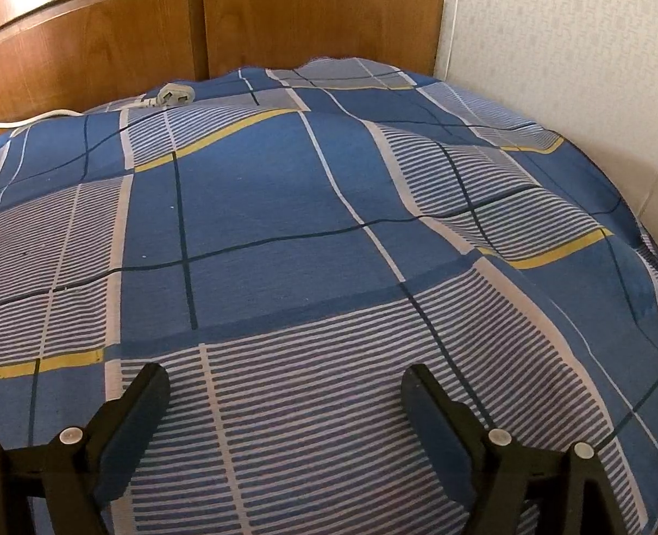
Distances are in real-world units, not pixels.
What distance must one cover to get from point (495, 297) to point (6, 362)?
221mm

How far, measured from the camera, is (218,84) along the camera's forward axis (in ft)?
1.108

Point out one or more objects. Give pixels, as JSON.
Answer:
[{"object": "white wall", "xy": [564, 57]}]

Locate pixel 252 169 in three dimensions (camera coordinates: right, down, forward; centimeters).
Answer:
(-4.7, -6.1, 19.9)

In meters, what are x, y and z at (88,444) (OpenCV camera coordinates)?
(-0.055, 0.042, 0.055)

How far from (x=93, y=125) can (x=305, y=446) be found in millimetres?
285

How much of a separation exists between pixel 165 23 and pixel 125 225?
31.5 cm

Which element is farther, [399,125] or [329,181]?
[399,125]

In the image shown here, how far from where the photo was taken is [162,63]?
12.80 inches

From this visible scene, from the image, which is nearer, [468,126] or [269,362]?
[269,362]

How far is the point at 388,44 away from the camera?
42.5cm

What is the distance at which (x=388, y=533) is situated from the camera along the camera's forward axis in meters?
0.076

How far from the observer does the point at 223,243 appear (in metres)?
0.157

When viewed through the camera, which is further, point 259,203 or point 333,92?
point 333,92

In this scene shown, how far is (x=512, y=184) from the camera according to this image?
18.3cm

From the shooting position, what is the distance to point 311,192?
0.633 feet

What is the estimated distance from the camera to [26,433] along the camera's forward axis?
0.244 feet

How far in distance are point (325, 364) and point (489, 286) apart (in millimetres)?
81
